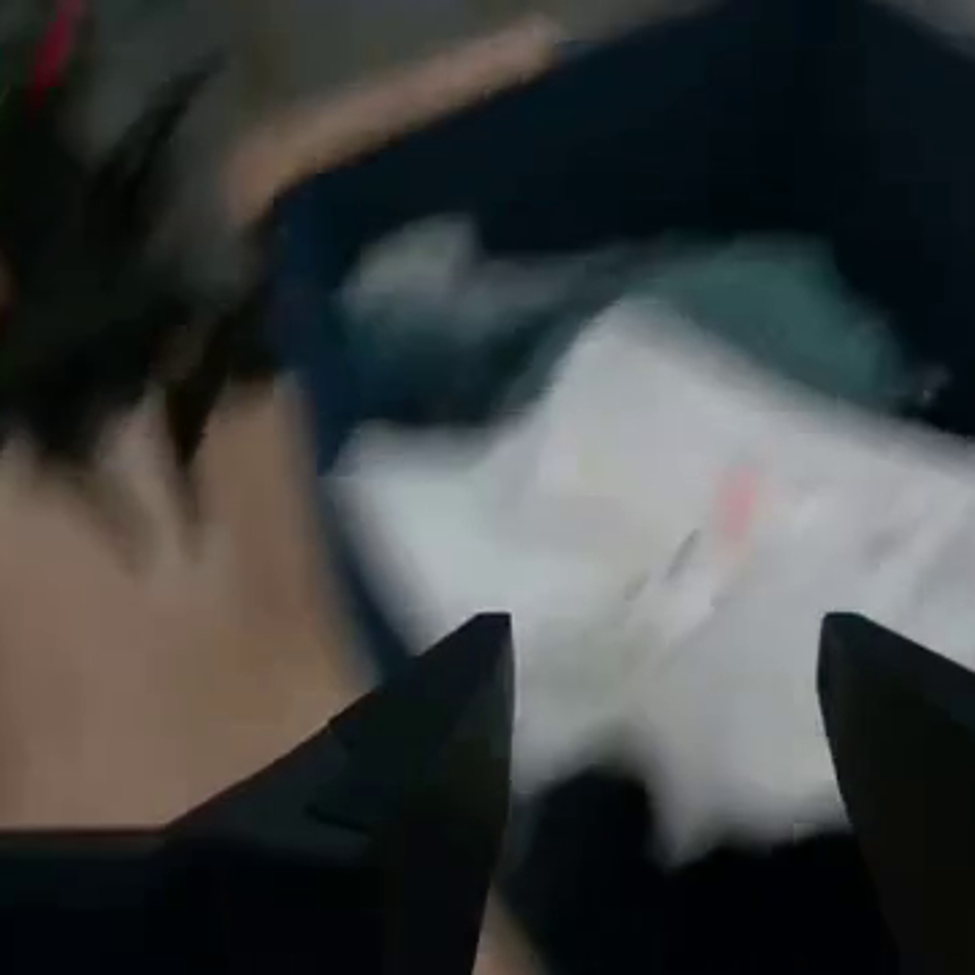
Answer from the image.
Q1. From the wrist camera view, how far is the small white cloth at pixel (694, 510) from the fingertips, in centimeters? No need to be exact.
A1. 20 centimeters.

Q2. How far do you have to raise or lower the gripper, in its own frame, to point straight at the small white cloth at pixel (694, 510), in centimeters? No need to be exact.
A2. Down 6 centimeters.

